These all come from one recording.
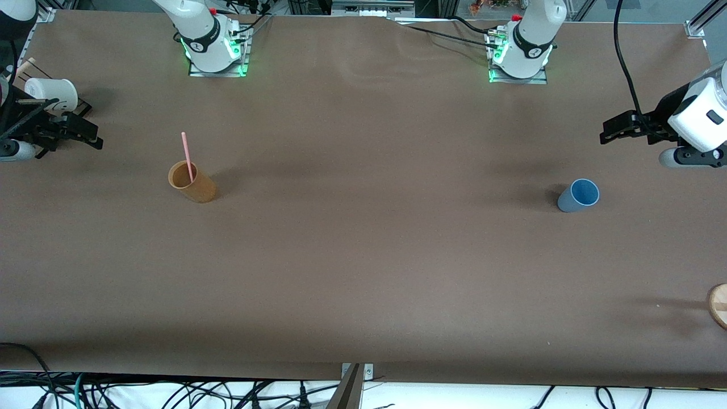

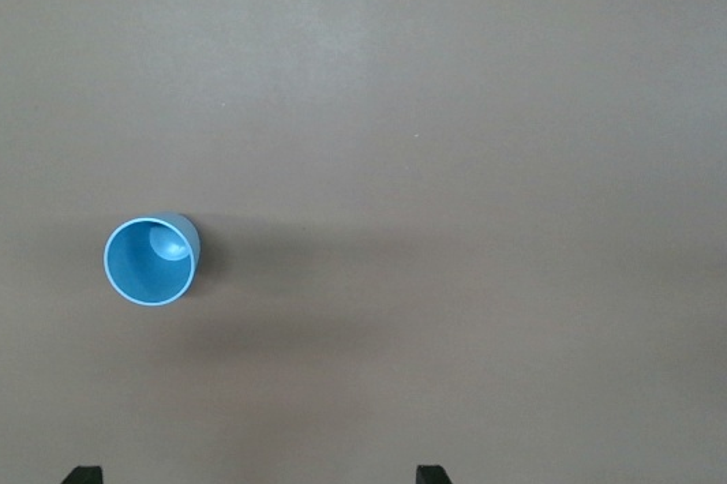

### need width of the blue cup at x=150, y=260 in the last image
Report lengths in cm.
8.4 centimeters

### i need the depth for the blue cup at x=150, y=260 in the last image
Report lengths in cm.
54.0 centimeters

